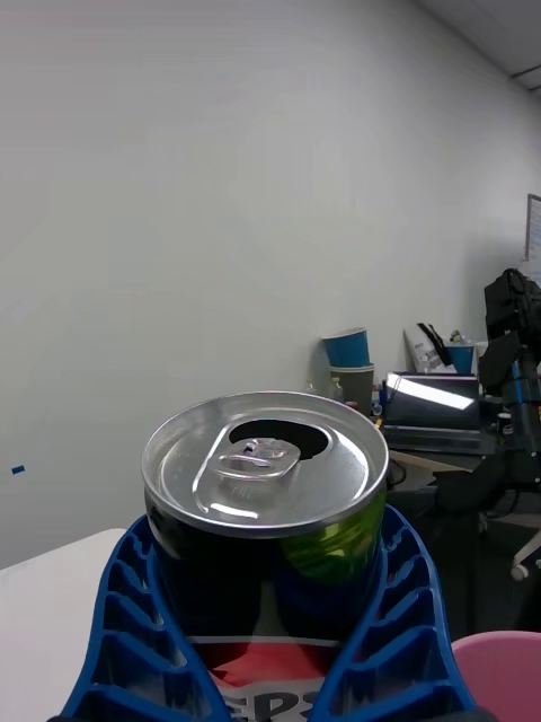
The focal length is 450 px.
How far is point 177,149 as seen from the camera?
4.776ft

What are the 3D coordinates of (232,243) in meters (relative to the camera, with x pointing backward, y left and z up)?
(-1.631, 0.123, 0.447)

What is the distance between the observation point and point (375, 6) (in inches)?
82.44

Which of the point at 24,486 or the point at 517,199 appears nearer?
the point at 24,486

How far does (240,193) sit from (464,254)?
1.855 meters

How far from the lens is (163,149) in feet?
4.675

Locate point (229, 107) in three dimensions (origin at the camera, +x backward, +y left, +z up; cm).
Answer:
(-158.1, 13.3, 92.7)

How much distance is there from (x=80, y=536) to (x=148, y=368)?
0.552 meters

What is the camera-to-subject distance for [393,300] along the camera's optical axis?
2356 mm

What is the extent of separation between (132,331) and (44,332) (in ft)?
0.857

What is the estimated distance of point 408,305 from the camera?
245.3cm

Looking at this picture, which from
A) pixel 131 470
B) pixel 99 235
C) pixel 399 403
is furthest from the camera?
pixel 399 403

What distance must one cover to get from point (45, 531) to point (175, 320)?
2.454 feet

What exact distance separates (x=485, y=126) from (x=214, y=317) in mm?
2587

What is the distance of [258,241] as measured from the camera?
1.713 meters

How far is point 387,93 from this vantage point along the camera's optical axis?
2199mm

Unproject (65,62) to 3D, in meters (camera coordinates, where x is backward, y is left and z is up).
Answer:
(-1.210, 0.556, 0.838)

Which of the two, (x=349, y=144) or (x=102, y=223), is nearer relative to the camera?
(x=102, y=223)

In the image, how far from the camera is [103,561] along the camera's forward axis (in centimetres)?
76.3

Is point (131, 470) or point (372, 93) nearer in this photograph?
point (131, 470)

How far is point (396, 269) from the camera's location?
7.713 ft

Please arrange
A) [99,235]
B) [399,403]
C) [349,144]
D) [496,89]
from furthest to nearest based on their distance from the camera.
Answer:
[496,89] > [349,144] > [399,403] > [99,235]

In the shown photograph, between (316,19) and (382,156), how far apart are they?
0.664m
